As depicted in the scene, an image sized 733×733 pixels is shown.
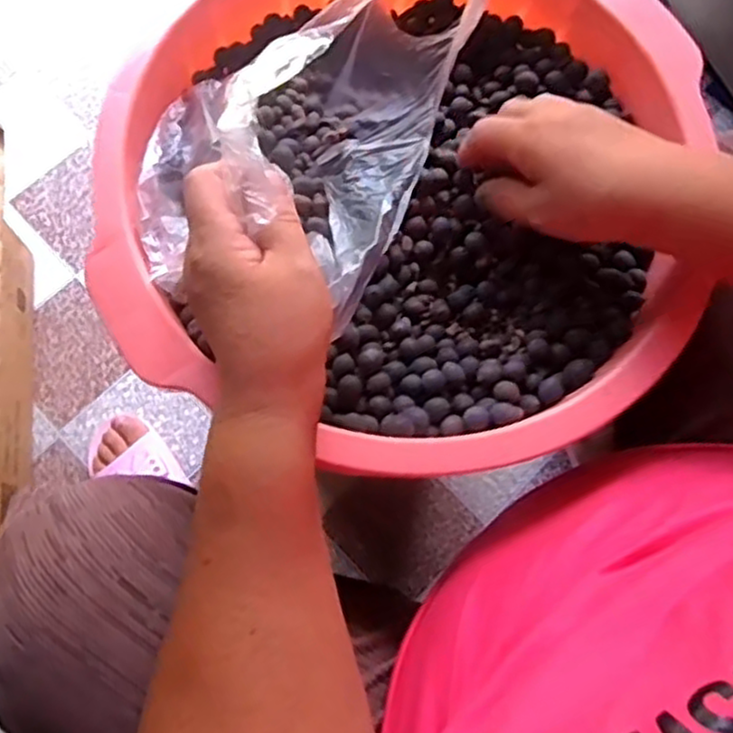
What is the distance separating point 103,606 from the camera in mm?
342

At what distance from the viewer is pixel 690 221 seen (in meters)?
0.363

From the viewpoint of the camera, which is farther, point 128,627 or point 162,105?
point 162,105

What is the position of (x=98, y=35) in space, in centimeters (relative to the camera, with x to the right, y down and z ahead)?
(-37.3, -46.2, 97.3)

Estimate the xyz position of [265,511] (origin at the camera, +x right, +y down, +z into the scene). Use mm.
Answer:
(-43, 61, 307)

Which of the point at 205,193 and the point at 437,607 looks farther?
the point at 437,607

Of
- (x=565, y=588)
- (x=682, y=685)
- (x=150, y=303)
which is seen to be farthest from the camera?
(x=150, y=303)

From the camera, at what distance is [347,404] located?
41.7cm

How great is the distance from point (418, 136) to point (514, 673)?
0.946ft

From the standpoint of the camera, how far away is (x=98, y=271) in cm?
39.3

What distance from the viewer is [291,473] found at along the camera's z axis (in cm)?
31.5

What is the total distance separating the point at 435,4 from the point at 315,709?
0.450 metres

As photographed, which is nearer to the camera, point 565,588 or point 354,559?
point 565,588

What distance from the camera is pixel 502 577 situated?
37.3cm

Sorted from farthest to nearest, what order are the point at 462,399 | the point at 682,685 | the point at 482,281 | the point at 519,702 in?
the point at 482,281
the point at 462,399
the point at 519,702
the point at 682,685

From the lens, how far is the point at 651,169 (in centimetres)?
37.1

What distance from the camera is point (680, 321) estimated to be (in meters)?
0.404

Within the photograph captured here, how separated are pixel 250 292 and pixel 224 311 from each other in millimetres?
17

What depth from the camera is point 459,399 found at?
0.430 metres

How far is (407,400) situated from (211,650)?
180 millimetres

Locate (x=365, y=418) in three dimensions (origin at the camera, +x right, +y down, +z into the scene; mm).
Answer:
(-1, 29, 411)

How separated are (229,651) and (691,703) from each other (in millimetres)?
172

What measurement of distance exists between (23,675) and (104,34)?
0.905m
